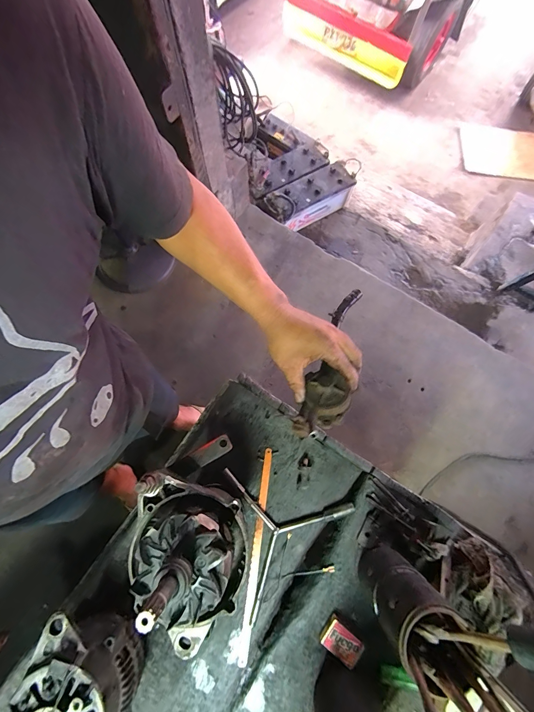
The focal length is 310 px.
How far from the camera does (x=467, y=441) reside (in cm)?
138.1

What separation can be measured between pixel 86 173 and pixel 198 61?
90.0 cm

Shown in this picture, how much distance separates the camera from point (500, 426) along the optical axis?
4.611 feet

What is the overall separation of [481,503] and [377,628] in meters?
1.37

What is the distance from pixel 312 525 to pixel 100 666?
12.83 inches

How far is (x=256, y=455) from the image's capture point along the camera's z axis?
53.6 cm

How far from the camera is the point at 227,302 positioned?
1560 millimetres

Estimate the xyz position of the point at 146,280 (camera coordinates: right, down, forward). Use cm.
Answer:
(-59.4, -37.3, 151.0)

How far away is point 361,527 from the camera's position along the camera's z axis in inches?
19.61

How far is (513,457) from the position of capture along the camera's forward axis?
4.513ft

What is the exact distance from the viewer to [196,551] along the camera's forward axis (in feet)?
1.04

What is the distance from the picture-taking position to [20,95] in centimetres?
16.8

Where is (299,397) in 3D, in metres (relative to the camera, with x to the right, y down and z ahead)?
(0.048, 0.061, 0.449)

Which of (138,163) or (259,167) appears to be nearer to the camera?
(138,163)

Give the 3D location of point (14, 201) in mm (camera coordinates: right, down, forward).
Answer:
(-154, -94, 186)

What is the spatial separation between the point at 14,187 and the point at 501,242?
248.8cm

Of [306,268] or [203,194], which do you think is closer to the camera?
[203,194]

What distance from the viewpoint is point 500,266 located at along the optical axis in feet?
6.24

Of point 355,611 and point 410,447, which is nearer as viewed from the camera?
point 355,611

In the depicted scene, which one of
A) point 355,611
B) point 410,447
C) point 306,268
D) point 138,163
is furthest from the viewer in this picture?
point 306,268

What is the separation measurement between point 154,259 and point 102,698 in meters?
1.50

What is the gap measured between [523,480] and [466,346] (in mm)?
631

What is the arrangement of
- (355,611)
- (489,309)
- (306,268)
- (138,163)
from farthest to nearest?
(489,309)
(306,268)
(355,611)
(138,163)
